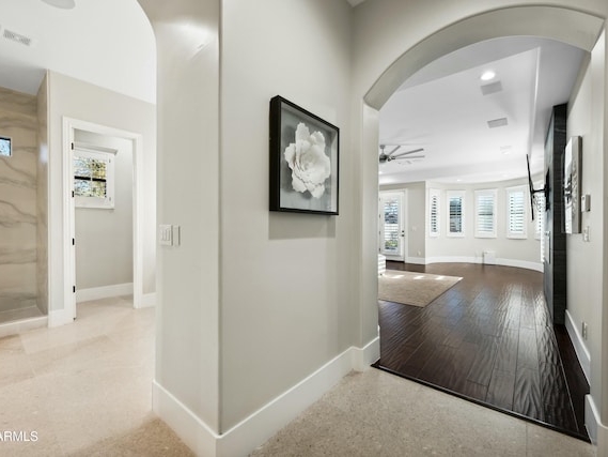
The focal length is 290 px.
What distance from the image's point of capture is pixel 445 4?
5.92 ft

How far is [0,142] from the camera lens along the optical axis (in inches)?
134

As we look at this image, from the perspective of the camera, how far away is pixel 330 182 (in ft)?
6.46

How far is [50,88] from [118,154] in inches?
62.4

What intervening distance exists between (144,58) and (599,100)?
3.66 m

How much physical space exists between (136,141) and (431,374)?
429 cm

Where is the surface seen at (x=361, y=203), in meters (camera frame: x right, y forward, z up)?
(0.44, 2.22, 0.19)

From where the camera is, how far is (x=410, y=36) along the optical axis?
1.95 meters

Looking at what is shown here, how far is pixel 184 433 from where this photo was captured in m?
1.51

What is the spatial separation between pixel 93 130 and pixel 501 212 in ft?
32.8

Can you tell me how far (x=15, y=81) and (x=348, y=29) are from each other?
3815mm

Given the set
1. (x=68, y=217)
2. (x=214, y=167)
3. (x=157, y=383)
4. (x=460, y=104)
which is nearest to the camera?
(x=214, y=167)

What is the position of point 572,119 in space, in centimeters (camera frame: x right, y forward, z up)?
(269, 292, 109)

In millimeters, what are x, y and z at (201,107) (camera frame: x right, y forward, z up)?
(-506, 1428, 595)

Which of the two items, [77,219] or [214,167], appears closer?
[214,167]

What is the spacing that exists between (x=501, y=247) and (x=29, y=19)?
34.8ft

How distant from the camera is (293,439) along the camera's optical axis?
153 cm

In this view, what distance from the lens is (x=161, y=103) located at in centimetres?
172

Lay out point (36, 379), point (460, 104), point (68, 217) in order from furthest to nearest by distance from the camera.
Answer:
point (460, 104), point (68, 217), point (36, 379)

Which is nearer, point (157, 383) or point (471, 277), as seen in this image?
point (157, 383)

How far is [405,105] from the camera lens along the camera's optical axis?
13.3ft

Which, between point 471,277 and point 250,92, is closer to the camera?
point 250,92

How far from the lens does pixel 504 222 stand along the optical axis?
8.68m
